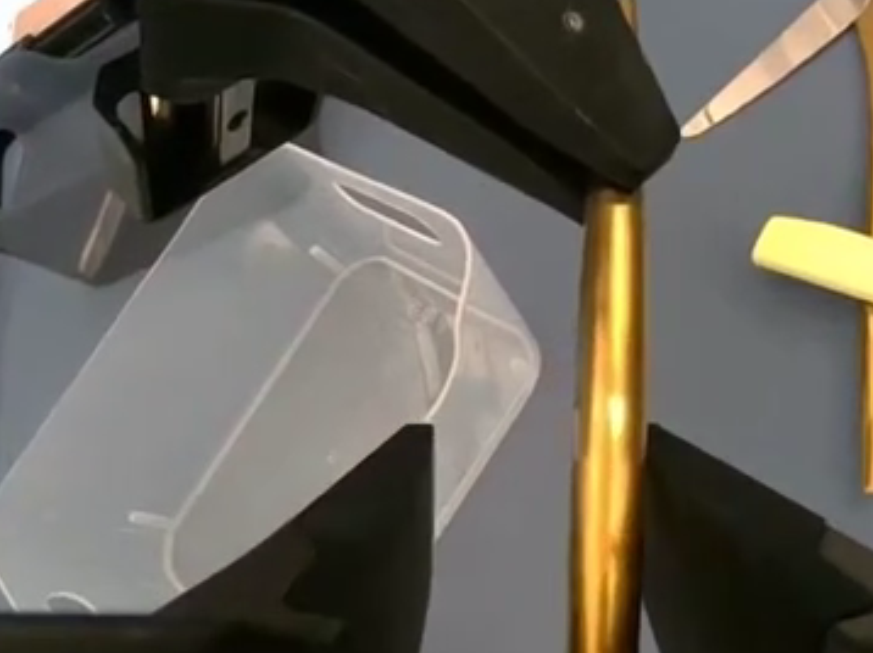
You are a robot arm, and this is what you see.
Please say whether the matt white plastic tub @ (318, 325) appears left or right of the green-and-white-handled knife @ (840, 6) in the photo.
left

When the green-and-white-handled knife @ (840, 6) is moved to the matt white plastic tub @ (318, 325), is the motion up or down in the image?
down

Picture the gripper moving 20 centimetres forward the way it points: would its fingertips end up short of the matt white plastic tub @ (318, 325)?
yes

